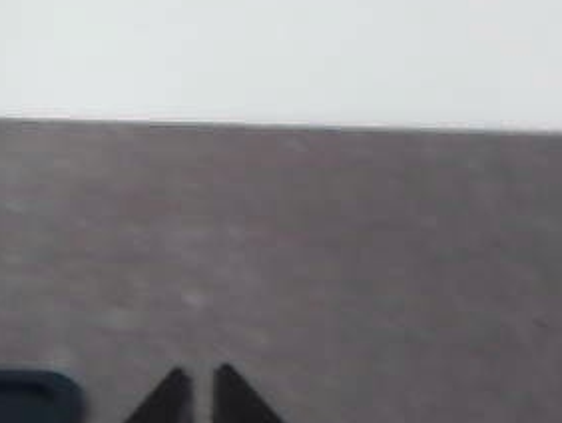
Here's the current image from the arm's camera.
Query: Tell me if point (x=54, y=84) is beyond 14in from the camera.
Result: Yes.
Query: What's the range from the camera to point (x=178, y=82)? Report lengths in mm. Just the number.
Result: 718
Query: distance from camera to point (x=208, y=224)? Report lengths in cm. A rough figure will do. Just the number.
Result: 58
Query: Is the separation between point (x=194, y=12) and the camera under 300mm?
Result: No.
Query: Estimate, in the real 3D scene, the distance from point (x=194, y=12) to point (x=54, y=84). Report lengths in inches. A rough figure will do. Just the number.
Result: 5
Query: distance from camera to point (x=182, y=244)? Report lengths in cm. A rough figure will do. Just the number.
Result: 56
